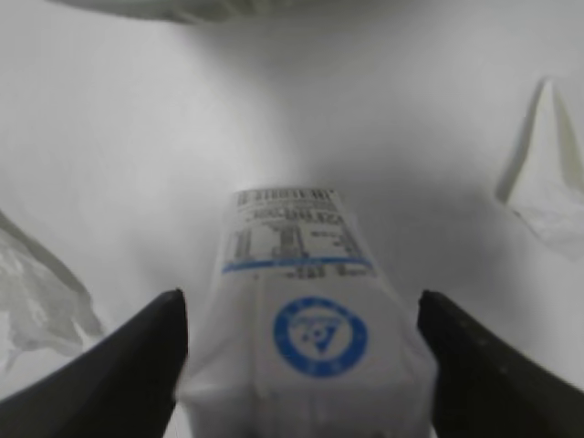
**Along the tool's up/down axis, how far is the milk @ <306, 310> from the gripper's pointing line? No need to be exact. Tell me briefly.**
Looks like 3 centimetres up.

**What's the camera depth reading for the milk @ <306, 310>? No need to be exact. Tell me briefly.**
Approximately 7 centimetres.

